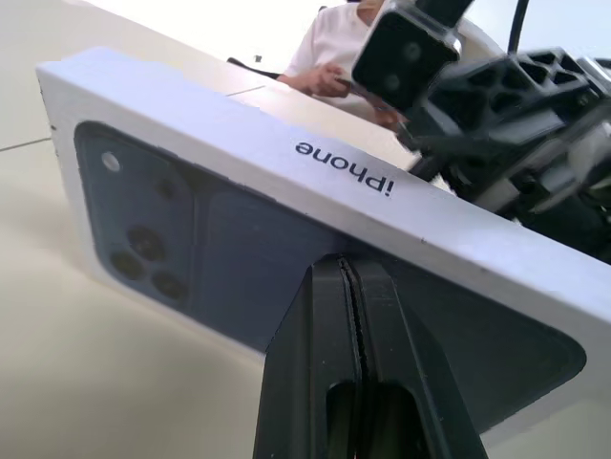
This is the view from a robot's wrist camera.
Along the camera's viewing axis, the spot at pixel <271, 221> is 10 centimeters out.
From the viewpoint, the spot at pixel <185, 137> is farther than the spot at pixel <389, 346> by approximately 4 centimeters.
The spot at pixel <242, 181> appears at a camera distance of 10 centimeters.
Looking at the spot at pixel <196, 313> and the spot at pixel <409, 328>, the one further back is the spot at pixel <196, 313>.
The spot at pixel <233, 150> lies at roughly 10 centimeters from the camera.
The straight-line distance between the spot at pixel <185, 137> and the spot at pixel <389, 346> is 7 centimeters.
